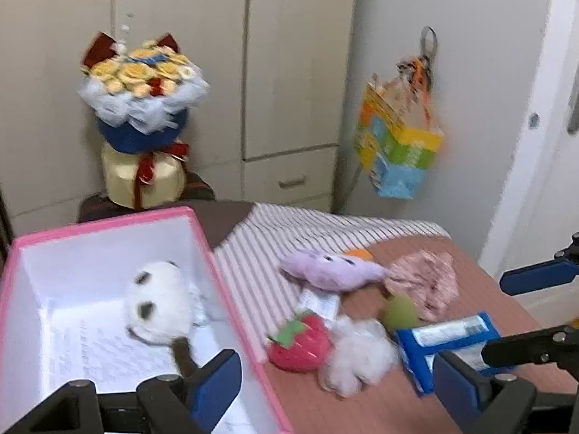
I want the one farther from the camera, the white panda plush at (159, 302) or the green ball. the green ball
Looking at this picture, how long is the purple bird plush at (328, 270) (centimeters)? 12.4 cm
Quick one: the colourful bag or the purple bird plush at (328, 270), which is farther out from the camera? the colourful bag
I'm wondering whether the purple bird plush at (328, 270) is less wide than 2 cm. Write 1 for yes and 0 for no. 0
Out of the blue packet and the white fluffy toy, which one is the farther away? the blue packet
Depth to the red strawberry plush at (300, 343), please. Answer in centimeters. 38.7 cm
